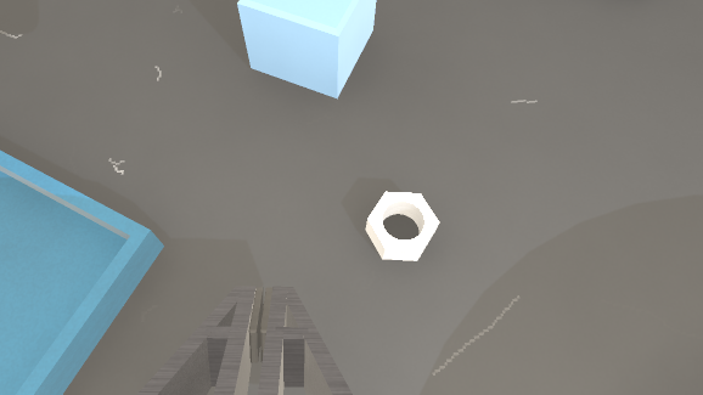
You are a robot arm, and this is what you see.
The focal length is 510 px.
how far r the fingers from the nut at x=409, y=209 -> Approx. 1.8 inches.
how far r the fingers from point x=483, y=35 -> Approx. 4.5 inches.
how far r the fingers from the cube at x=310, y=18 -> Approx. 2.9 inches.
